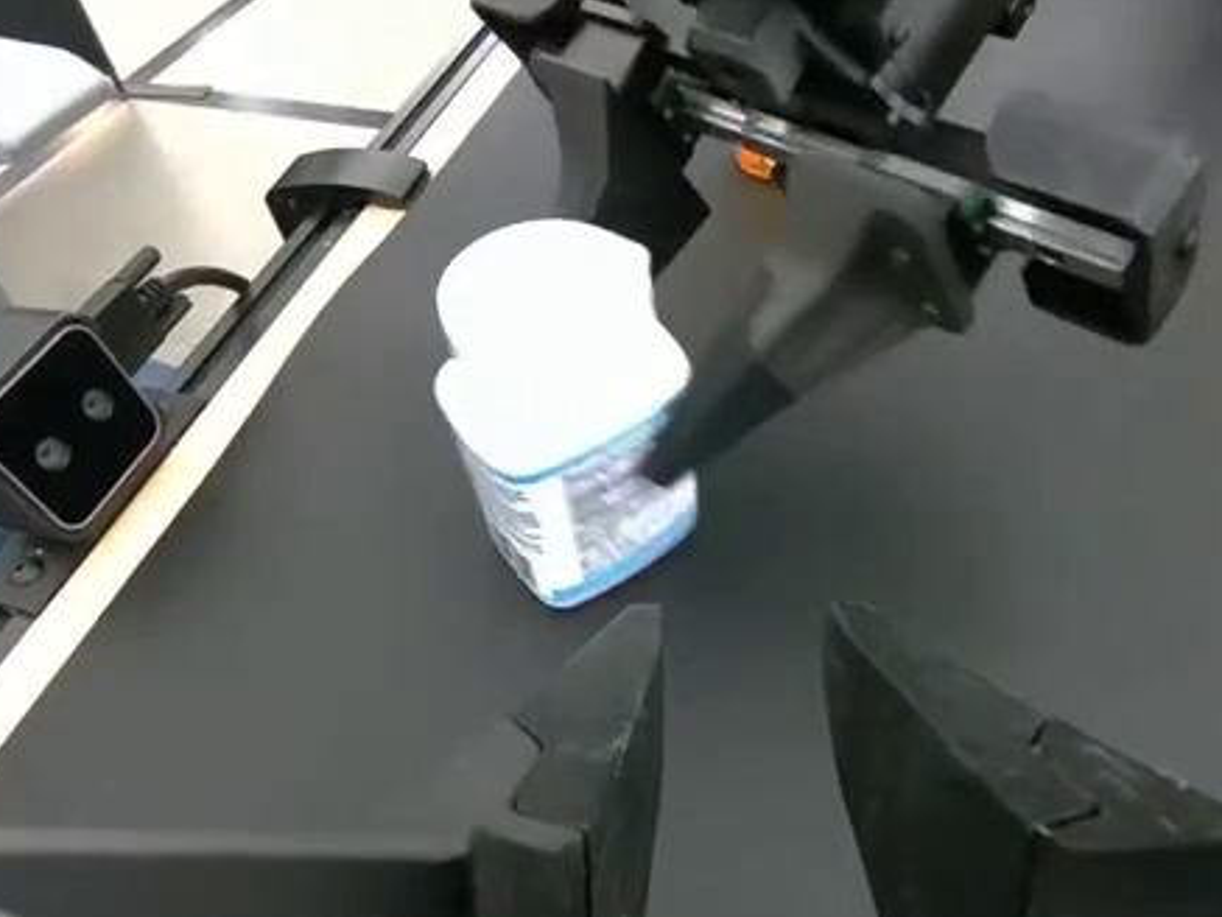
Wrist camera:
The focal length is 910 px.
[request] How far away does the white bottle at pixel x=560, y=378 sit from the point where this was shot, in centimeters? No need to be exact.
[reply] 18 centimeters
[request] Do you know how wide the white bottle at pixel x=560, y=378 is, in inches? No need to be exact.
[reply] 2 inches
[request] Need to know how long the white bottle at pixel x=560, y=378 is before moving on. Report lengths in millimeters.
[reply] 88 millimeters
